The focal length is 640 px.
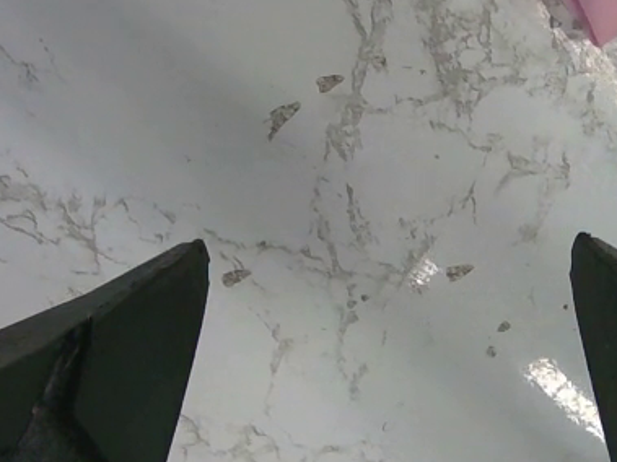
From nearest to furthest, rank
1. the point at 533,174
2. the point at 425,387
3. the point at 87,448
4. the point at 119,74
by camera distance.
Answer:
1. the point at 87,448
2. the point at 119,74
3. the point at 533,174
4. the point at 425,387

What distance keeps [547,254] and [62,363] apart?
20.2cm

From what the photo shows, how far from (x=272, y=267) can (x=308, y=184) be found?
0.114 feet

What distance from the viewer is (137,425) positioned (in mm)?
118

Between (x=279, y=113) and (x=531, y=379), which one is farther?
(x=531, y=379)

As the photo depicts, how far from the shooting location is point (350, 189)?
0.233 metres

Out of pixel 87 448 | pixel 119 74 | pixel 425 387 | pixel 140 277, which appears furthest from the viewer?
pixel 425 387

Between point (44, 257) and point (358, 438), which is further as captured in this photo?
point (358, 438)

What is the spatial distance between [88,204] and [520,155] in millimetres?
155

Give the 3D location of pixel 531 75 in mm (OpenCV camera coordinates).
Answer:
(81, -56, 221)

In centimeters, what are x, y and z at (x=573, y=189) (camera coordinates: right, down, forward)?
(10.4, -1.6, 23.9)

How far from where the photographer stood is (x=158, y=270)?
0.420ft

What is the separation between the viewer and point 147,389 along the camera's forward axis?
122 millimetres

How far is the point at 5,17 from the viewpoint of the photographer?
206 millimetres

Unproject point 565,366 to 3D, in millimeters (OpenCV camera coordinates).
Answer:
(111, 59, 269)

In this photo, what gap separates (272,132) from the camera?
224mm

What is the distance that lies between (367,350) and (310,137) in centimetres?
9.0

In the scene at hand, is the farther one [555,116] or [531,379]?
[531,379]

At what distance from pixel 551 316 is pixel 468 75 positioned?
0.358 ft

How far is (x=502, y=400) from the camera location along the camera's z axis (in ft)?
0.897

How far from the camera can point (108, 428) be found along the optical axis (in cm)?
10.7

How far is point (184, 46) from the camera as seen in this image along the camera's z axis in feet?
0.695

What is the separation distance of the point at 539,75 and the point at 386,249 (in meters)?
0.086
